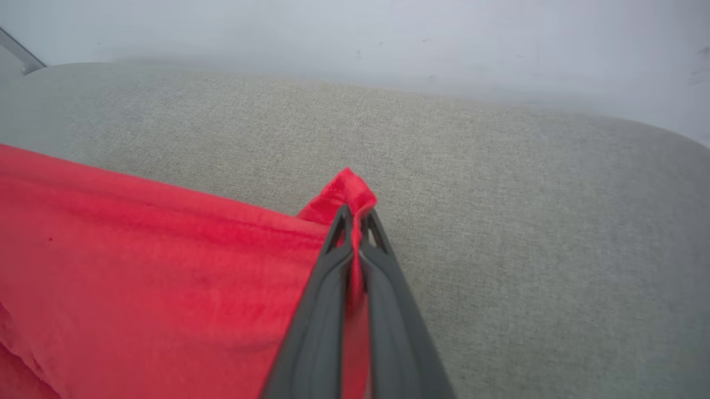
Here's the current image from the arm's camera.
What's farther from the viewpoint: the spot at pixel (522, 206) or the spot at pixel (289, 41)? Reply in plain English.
Of the two, the spot at pixel (522, 206) and the spot at pixel (289, 41), the farther is the spot at pixel (289, 41).
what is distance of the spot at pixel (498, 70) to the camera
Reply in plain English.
The depth at the spot at pixel (498, 70) is 0.416 m.
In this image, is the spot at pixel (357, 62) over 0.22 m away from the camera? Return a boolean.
true
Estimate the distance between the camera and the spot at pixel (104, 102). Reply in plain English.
Relative to the camera, the spot at pixel (104, 102) sits at a depth of 0.372 m.
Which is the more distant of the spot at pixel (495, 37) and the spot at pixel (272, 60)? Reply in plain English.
For the spot at pixel (495, 37) versus the spot at pixel (272, 60), the deeper object is the spot at pixel (272, 60).
